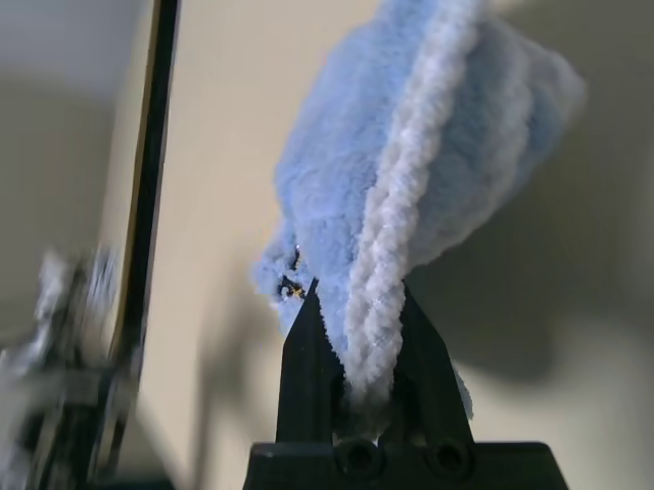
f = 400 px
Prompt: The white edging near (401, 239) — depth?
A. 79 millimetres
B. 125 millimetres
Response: A

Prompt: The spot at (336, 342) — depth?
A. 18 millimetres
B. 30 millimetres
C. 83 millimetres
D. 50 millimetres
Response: C

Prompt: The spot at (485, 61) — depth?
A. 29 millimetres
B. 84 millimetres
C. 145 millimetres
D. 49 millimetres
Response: B

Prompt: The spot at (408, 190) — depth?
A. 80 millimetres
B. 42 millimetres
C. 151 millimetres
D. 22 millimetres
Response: A

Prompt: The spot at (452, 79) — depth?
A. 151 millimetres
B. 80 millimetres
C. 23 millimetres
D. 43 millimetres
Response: B

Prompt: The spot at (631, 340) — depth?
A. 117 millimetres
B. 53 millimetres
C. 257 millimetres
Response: A

